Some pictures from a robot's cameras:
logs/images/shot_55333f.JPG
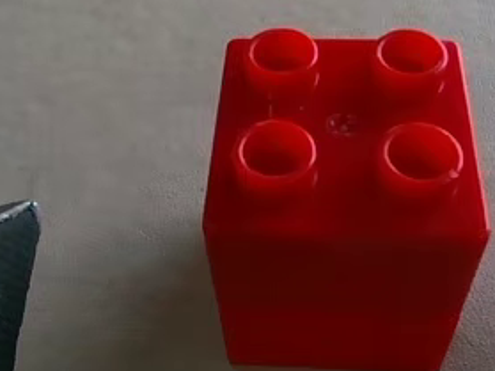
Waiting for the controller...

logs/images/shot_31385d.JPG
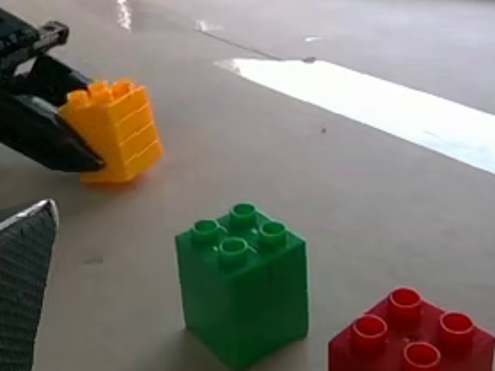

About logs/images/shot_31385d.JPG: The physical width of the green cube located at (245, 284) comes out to 0.043 m.
